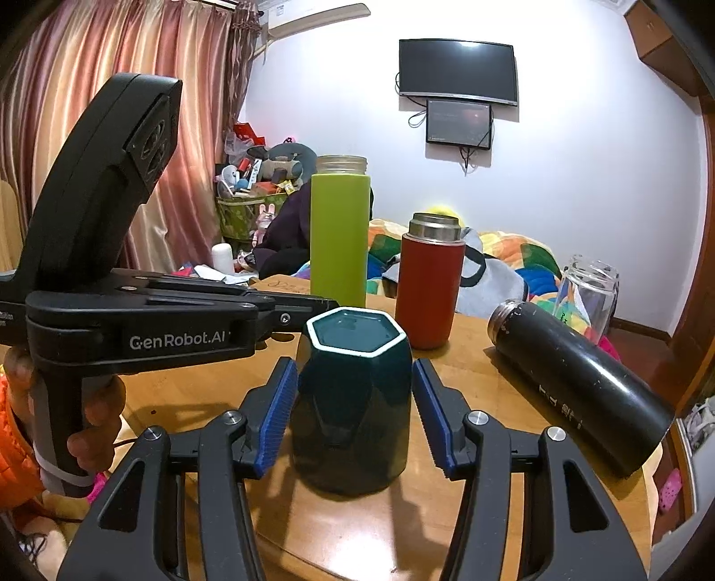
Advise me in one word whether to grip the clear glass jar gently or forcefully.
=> Gently
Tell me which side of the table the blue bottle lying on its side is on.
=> Right side, but it's black, not blue.
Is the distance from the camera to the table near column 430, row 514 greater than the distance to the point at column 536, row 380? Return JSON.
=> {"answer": false}
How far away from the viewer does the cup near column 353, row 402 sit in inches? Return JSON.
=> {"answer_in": 4.2}
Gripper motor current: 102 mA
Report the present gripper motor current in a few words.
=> 102 mA
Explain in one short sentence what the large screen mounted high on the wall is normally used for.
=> It is normally used for watching programmes or videos.
